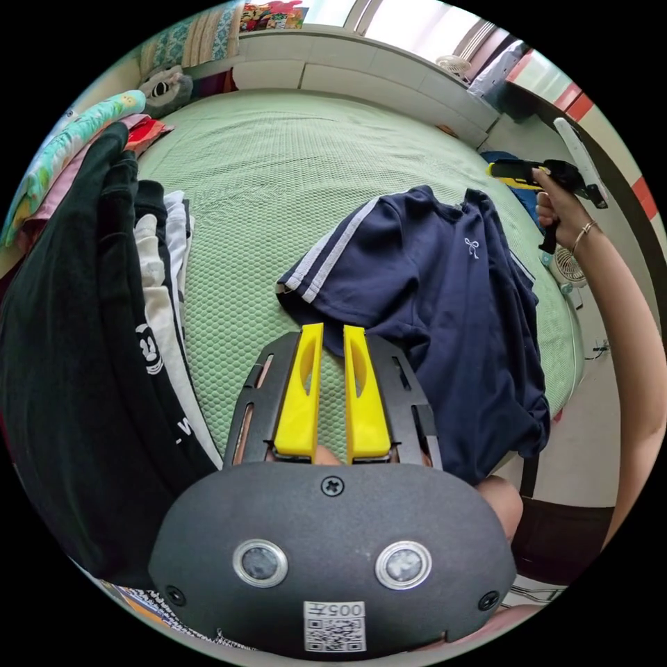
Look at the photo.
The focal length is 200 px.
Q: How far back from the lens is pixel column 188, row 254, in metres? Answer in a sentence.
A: Pixel column 188, row 254 sits 0.209 metres from the camera.
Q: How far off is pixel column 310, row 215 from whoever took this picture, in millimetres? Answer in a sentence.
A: The camera sees pixel column 310, row 215 at a depth of 269 millimetres.
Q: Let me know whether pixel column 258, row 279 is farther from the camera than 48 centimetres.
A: Nope
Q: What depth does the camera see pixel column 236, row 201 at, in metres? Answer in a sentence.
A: The z-distance from the camera to pixel column 236, row 201 is 0.246 metres.
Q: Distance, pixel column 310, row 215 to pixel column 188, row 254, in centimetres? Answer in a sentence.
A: Taking depth into account, pixel column 310, row 215 and pixel column 188, row 254 are 19.0 centimetres apart.
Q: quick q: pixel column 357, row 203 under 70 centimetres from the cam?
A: Yep
